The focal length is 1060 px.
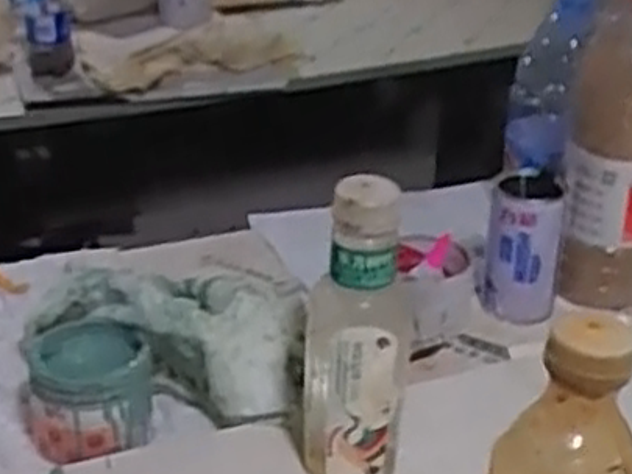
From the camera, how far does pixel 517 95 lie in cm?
103.8

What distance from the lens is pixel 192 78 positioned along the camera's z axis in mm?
1479

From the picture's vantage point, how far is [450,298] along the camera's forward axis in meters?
0.89

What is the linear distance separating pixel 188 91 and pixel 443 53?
485 mm

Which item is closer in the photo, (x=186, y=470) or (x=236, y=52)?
(x=186, y=470)

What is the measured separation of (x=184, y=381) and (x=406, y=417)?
0.17m

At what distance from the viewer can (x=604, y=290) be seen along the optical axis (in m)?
0.97

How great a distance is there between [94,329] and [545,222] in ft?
1.23

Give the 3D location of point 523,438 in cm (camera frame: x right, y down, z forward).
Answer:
(9.8, 9.5, 49.8)

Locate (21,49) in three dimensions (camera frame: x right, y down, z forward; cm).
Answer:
(-46.2, -29.5, 166.7)

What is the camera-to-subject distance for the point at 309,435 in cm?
70.5

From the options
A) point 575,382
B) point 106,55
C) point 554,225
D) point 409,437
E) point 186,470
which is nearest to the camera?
point 575,382

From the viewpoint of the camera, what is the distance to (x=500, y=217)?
0.88m

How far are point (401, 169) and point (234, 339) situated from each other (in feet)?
4.53

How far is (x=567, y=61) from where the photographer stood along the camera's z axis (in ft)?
3.37

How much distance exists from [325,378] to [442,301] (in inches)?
10.00

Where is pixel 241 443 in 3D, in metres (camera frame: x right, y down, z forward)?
(-0.051, 0.141, 0.730)

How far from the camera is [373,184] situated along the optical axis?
63.5cm

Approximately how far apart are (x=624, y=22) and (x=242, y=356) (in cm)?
39.4

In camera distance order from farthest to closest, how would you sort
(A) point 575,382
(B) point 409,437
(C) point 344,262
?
(B) point 409,437
(C) point 344,262
(A) point 575,382

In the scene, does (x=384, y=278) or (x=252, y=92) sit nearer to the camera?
(x=384, y=278)

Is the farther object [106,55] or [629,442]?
[106,55]

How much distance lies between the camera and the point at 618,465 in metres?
0.48
